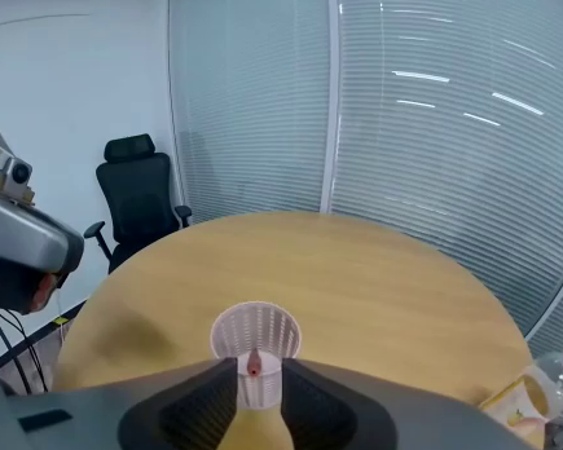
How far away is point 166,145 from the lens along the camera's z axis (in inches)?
50.08

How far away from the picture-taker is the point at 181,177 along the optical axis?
1326mm

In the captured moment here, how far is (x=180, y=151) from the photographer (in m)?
1.247

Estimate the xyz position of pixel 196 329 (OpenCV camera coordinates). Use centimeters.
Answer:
(-13.4, 16.3, 26.0)

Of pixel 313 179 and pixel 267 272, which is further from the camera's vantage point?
pixel 313 179

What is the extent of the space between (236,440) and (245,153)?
1057mm

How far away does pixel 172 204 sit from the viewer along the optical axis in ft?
4.509

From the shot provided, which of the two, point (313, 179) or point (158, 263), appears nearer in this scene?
point (158, 263)

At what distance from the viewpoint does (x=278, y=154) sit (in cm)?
89.7

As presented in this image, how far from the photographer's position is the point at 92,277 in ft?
3.352

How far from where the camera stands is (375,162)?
71.2 centimetres

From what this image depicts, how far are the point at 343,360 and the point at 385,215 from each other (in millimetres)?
648

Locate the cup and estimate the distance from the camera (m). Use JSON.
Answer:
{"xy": [255, 334], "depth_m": 0.211}

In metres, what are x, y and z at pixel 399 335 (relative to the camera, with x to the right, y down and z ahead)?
(0.203, 0.174, 0.271)

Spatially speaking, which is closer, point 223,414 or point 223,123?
point 223,414

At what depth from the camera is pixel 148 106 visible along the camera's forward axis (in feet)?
3.726

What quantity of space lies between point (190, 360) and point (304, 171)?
2.654ft

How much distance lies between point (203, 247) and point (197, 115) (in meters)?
0.953
